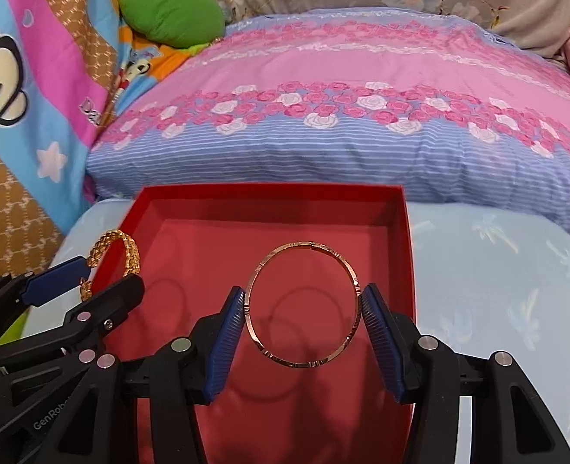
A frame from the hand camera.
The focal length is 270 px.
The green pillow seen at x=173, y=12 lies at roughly 19.6 in from the camera.
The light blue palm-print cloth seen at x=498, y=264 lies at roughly 6.8 in from the camera.
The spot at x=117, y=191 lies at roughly 14.7 in from the camera.
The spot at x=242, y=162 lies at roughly 11.1 in from the camera.
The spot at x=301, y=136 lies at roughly 10.4 in from the camera.
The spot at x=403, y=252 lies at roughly 6.4 in from the camera.
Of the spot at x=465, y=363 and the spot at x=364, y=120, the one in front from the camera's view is the spot at x=465, y=363.
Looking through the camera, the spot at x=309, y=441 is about 5.2 in away.
